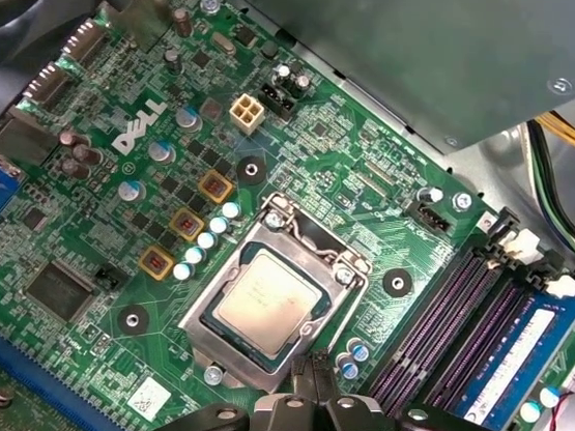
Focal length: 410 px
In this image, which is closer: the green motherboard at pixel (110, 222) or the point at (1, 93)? The point at (1, 93).
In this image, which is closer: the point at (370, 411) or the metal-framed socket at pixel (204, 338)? The point at (370, 411).
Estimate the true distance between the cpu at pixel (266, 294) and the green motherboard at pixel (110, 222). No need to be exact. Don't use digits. Sixty-eight millimetres.
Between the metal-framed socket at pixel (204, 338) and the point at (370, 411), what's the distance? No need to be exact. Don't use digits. Seventy-four millimetres.
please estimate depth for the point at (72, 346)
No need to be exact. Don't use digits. One hundred fifty-seven millimetres.
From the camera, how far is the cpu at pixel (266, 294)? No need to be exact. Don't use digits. One hundred fifty-eight millimetres.
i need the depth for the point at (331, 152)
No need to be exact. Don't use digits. One hundred sixty-nine millimetres.
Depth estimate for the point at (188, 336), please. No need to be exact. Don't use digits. One hundred fifty-nine millimetres.
